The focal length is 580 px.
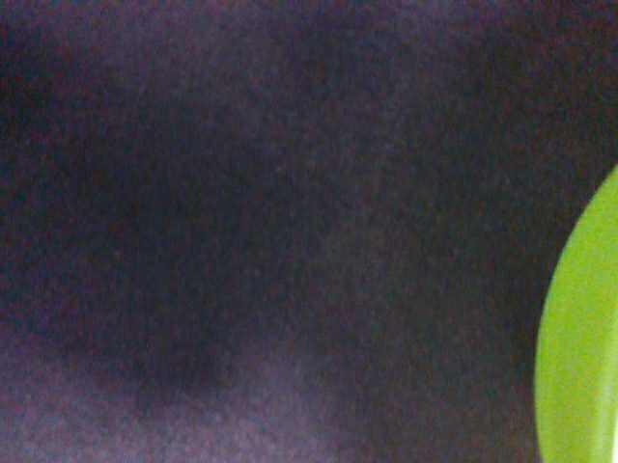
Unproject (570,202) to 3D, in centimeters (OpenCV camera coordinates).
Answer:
(4.1, -0.5, 9.4)

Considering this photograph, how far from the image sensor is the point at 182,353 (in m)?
0.096

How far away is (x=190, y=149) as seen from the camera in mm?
96

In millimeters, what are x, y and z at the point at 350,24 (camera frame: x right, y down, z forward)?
(6, -34, 95)

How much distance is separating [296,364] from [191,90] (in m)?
0.048

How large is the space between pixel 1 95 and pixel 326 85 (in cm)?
5.3

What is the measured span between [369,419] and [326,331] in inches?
0.61

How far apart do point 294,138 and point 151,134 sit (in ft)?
0.077

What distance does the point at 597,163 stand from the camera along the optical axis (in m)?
0.094

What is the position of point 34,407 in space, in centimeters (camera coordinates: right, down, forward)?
(-4.5, 2.8, 9.6)

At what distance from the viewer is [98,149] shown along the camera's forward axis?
0.097m

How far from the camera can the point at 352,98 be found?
9.5 cm

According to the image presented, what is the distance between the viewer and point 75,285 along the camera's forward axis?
96 mm

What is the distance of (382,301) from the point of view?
0.095 metres

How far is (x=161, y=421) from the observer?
96mm

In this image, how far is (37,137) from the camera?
9.7 centimetres

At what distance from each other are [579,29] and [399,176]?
37 mm

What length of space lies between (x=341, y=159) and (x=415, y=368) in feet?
0.118
